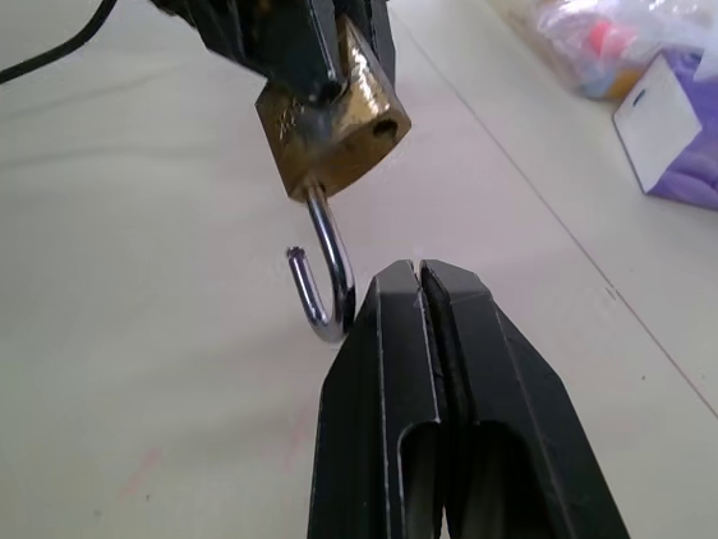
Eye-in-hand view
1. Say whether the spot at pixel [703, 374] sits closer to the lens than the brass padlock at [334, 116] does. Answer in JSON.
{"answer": false}
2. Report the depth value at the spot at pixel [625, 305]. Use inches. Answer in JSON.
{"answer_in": 10.2}
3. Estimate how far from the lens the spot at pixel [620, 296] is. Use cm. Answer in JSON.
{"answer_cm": 26.1}
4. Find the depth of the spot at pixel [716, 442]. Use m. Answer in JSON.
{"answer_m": 0.217}
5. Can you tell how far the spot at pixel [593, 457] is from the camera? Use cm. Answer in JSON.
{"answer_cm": 5.9}
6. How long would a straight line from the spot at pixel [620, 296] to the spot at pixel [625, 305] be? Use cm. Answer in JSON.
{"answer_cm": 0.6}
